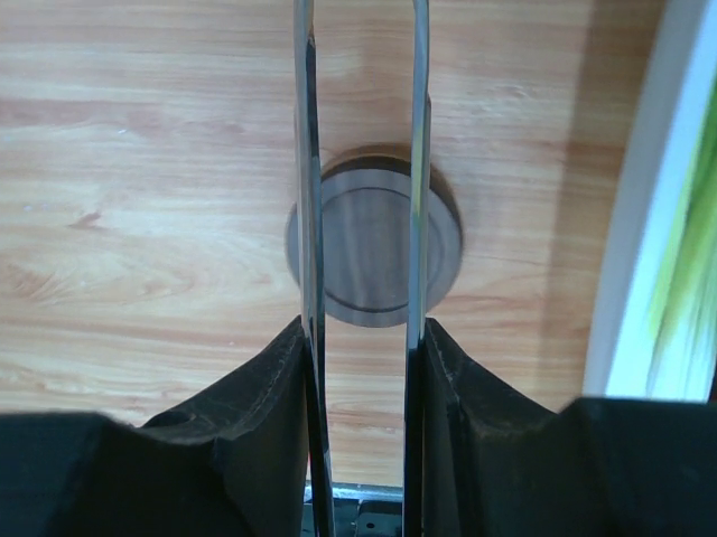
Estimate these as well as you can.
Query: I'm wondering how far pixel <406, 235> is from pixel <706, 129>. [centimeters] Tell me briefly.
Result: They're about 14.5 cm apart.
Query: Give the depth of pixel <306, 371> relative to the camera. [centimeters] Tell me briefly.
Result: I'd say 10.7 cm.
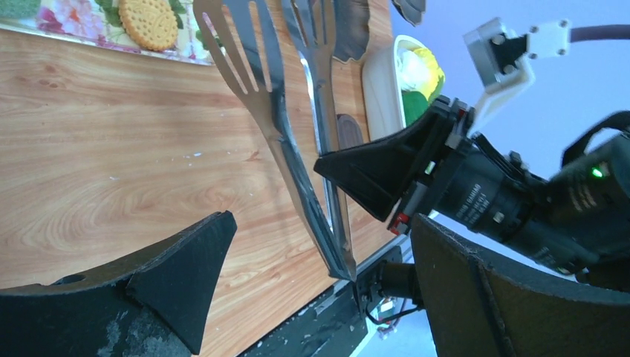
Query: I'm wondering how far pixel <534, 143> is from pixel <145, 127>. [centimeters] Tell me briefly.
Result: They're about 74.8 cm apart.
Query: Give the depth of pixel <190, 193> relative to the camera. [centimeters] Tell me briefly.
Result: I'd say 30.4 cm.
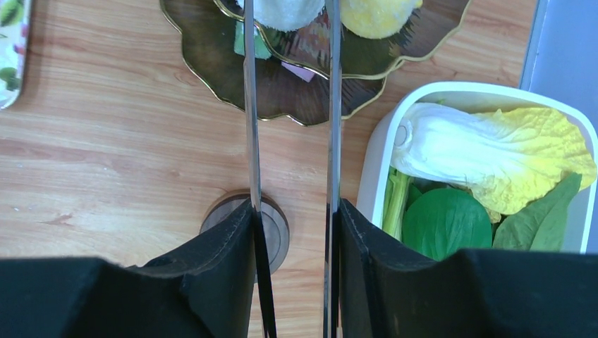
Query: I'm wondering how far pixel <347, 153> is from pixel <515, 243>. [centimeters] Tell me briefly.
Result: They're about 22.3 cm apart.
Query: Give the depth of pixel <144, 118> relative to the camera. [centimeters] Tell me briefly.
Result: I'd say 29.4 cm.
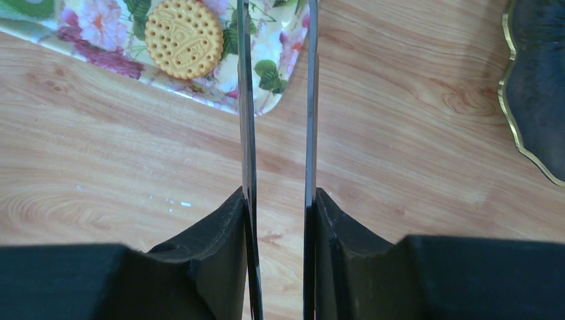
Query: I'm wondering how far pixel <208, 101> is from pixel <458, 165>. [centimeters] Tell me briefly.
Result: They're about 20.3 cm apart.
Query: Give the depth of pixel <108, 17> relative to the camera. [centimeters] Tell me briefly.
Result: I'd say 18.2 cm.
